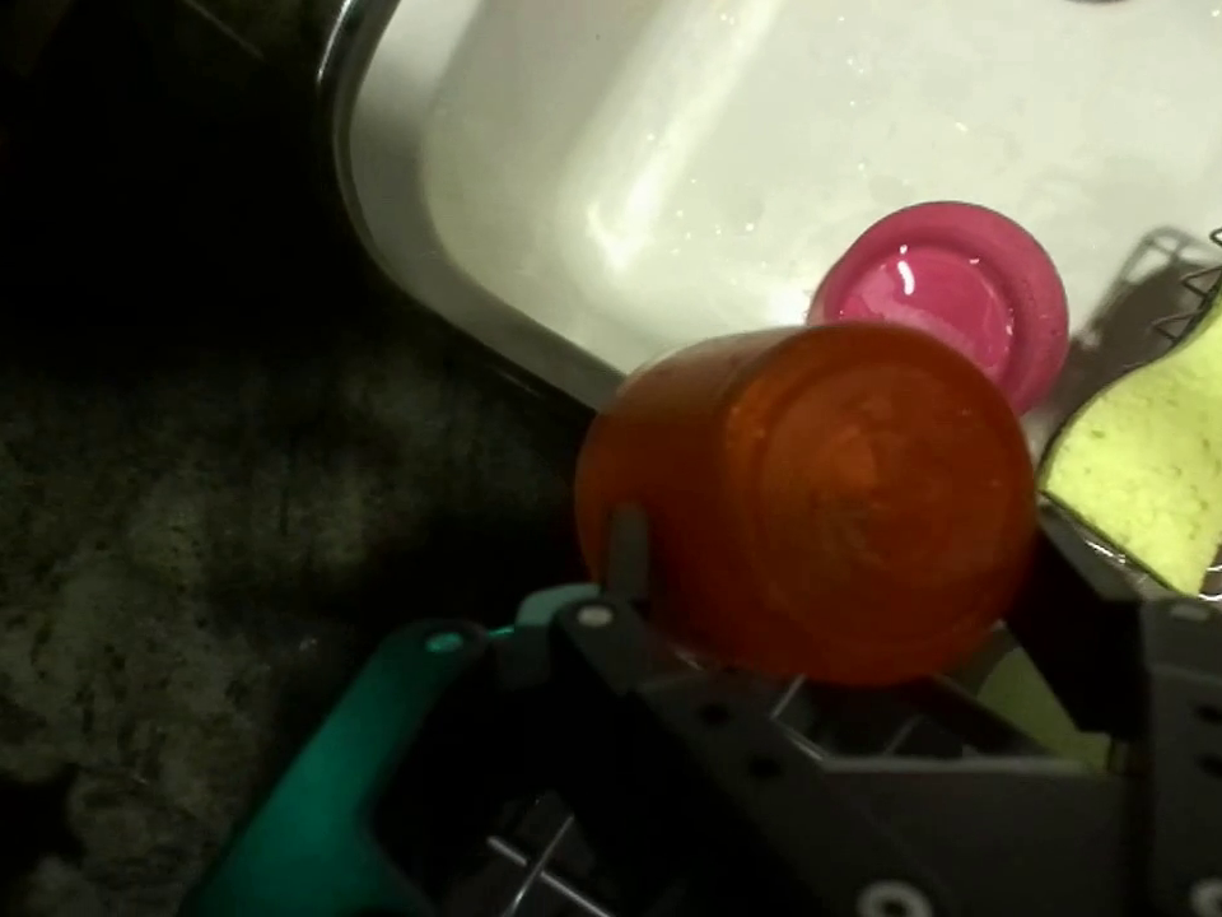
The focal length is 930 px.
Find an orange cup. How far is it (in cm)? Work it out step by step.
Position in the image: (814, 447)
Opposite edges: (806, 329), (806, 675)
Size in the image = 675 - 329 = 346 px
Actual size: about 5.1 cm
Distance = focal length * actual size / size in the image = 930 * 5.1 / 346 = 13.7 cm
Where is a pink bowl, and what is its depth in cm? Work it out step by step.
Position in the image: (943, 271)
Opposite edges: (852, 245), (1065, 338)
Size in the image = sqrt((1065 - 852)^2 + (338 - 245)^2) = 232 px
Actual size: about 11.6 cm
Distance = focal length * actual size / size in the image = 930 * 11.6 / 232 = 46.5 cm
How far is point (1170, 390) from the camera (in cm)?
34.2
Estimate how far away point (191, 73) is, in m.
0.312
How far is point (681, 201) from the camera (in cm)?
51.3
